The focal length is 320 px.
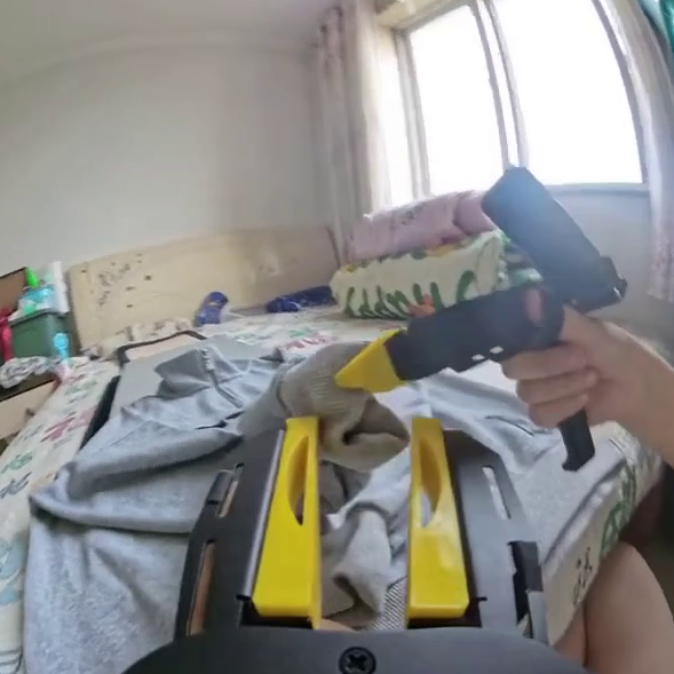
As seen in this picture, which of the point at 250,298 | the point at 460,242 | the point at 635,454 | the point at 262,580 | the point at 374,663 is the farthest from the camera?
the point at 250,298

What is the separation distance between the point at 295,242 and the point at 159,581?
2429mm

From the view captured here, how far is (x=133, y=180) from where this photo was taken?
1.794 meters

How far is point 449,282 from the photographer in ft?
3.111

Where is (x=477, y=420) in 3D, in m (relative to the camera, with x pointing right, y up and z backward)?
(0.161, -0.091, -0.337)

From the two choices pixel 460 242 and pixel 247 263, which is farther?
pixel 247 263

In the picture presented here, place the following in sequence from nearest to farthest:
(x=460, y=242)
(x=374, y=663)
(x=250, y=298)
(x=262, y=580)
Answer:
1. (x=374, y=663)
2. (x=262, y=580)
3. (x=460, y=242)
4. (x=250, y=298)

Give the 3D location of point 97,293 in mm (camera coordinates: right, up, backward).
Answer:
(-1449, 338, -1697)

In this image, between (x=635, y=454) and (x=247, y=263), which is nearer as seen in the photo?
(x=635, y=454)

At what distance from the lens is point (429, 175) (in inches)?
75.90

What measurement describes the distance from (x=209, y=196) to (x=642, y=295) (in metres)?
2.414

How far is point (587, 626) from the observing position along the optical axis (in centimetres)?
19.1

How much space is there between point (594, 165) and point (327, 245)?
1.888 metres

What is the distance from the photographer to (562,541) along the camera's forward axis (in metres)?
0.171

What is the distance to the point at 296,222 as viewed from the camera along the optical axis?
2412mm

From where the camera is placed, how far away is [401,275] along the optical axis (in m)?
1.139

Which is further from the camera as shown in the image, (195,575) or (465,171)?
(465,171)

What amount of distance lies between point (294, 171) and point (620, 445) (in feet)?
8.508

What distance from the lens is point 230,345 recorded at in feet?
3.494

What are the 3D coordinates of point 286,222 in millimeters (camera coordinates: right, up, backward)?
(-378, 858, -2370)

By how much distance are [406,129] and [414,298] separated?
1461 millimetres

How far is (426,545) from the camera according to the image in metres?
0.062

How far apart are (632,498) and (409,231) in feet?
3.702
